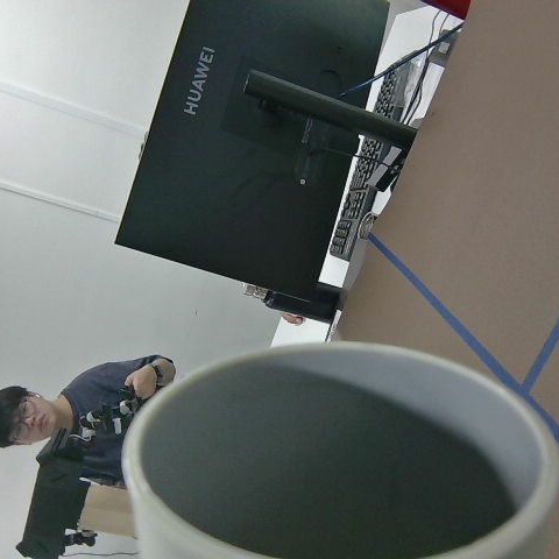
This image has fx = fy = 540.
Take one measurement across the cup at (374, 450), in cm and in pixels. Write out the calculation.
Actual size ≈ 9.7 cm
Opposite edges: (124, 450), (557, 450)
Apparent size = 557 − 124 = 433 px
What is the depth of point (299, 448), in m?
0.169
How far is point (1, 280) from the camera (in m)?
2.637
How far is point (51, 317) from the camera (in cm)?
272.7
